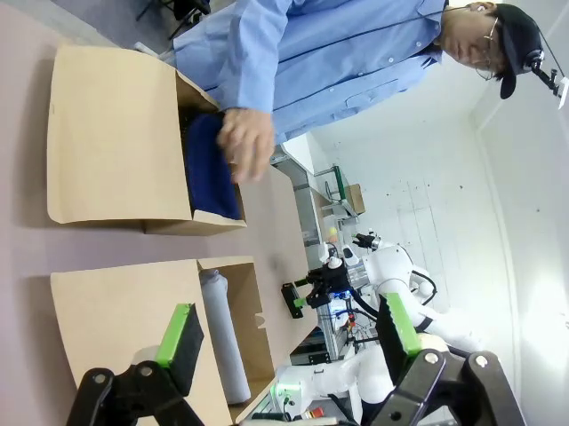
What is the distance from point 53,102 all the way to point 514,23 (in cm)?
76.6

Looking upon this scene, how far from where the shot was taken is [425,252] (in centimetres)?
347.5

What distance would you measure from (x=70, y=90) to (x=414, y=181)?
380.3 cm

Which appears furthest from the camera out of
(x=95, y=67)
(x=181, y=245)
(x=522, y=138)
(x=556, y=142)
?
(x=522, y=138)

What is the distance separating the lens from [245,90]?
1.561 ft

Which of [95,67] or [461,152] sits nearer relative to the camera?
[95,67]

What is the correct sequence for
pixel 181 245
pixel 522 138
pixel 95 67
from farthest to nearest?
1. pixel 522 138
2. pixel 181 245
3. pixel 95 67

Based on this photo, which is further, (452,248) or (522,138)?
(452,248)

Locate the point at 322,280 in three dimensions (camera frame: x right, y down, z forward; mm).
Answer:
(107, 178, 890)

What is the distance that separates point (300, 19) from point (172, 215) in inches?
17.16

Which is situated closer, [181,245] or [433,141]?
[181,245]

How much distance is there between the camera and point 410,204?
360.9cm

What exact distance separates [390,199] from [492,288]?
5.426ft

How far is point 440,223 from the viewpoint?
3.460 metres

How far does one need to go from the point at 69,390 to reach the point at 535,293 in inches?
147.68

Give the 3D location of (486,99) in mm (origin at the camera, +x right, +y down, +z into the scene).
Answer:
(2330, -1359, 3028)

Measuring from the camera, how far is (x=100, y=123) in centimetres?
31.3

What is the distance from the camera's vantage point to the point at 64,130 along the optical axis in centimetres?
28.2

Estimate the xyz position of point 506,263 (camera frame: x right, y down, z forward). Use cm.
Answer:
(258.4, 52.9, 311.1)

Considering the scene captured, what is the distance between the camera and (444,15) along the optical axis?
0.528 meters

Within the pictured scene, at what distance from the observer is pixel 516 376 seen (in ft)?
9.226

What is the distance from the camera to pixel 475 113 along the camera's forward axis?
132.07 inches
